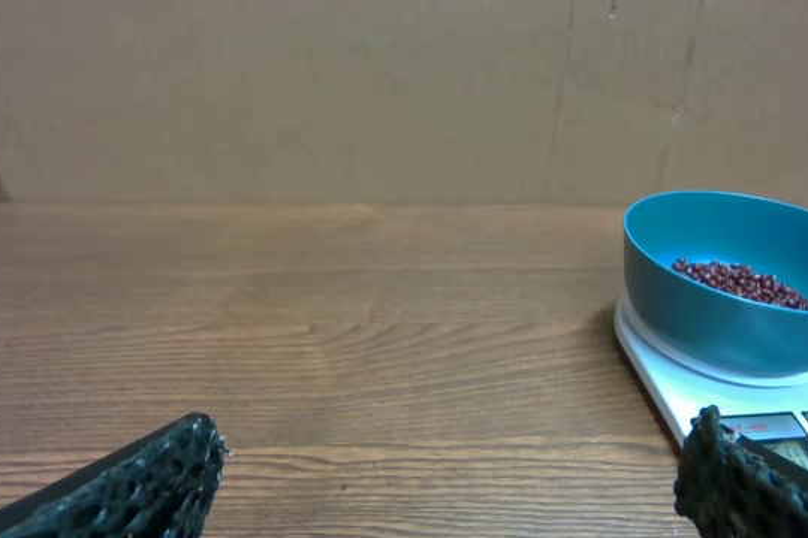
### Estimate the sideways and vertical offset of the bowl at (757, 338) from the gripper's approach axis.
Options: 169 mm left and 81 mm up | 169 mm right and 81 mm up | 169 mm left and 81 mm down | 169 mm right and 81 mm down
169 mm right and 81 mm down

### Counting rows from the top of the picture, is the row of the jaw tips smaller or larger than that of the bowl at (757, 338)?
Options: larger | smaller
larger

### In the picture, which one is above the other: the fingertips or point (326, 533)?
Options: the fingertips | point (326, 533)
the fingertips

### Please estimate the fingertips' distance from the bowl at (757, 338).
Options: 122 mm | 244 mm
244 mm

